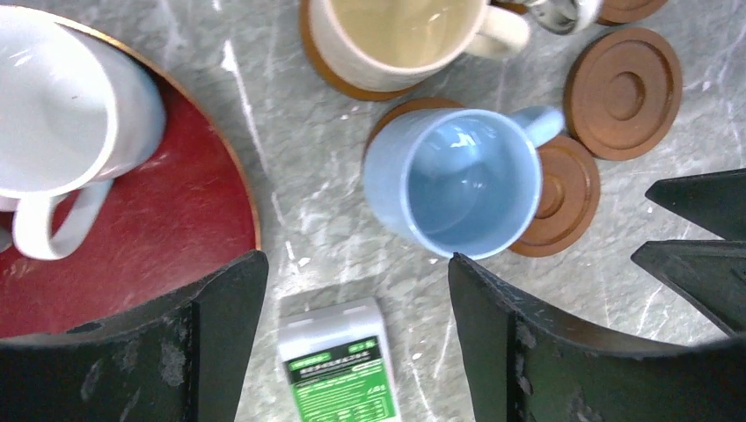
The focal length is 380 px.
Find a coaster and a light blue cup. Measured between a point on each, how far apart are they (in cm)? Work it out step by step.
Coaster: at (623, 87), depth: about 32.5 cm
Light blue cup: at (451, 166), depth: about 30.6 cm
Offset across the image: about 16.9 cm
Depth offset = 32.5 - 30.6 = 1.9 cm
Straight-line distance = sqrt(offset across the image^2 + depth offset^2) = sqrt(16.9^2 + 1.9^2) = 17.0 cm
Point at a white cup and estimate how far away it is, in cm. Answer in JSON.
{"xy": [81, 105], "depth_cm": 25.4}
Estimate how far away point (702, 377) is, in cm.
3.9
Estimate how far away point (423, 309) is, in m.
0.348
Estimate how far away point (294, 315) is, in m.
0.323
